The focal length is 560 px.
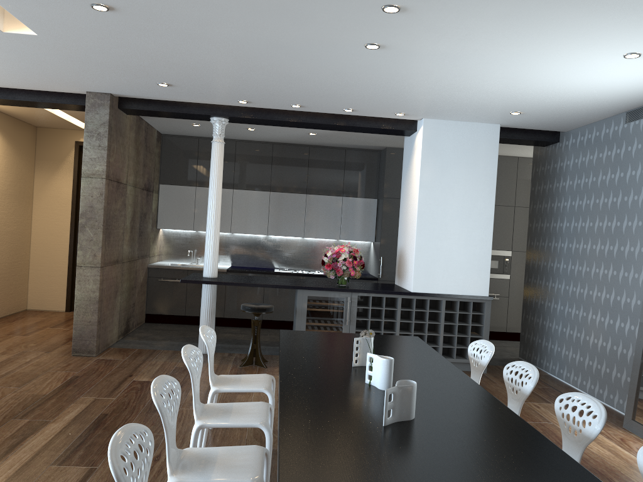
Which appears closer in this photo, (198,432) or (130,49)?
(198,432)

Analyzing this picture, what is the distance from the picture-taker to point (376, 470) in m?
2.03

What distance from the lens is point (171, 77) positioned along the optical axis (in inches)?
214

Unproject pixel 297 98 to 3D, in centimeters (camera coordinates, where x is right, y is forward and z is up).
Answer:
(-26, 599, 153)

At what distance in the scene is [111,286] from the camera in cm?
677

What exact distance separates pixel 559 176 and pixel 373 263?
3424 mm

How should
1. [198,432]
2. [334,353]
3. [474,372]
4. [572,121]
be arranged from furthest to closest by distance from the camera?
[572,121] > [474,372] > [334,353] > [198,432]

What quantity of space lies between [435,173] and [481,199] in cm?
64

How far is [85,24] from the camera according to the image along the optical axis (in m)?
4.08

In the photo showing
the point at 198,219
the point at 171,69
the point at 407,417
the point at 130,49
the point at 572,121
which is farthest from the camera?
the point at 198,219

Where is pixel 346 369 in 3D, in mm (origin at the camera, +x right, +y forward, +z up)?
(159, 3490, -809)

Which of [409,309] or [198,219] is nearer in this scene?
[409,309]

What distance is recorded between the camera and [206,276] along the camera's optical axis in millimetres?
6830

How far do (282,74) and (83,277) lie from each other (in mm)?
3271

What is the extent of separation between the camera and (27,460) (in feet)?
11.7

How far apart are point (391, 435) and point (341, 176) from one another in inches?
278

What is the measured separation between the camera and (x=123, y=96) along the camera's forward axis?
641cm

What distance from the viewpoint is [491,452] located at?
2.28m

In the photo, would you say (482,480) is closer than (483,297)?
Yes

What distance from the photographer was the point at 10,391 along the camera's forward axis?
194 inches

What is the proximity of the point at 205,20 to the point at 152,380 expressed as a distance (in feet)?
11.5

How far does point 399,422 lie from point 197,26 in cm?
303

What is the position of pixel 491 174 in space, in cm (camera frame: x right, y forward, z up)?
(203, 664, 79)
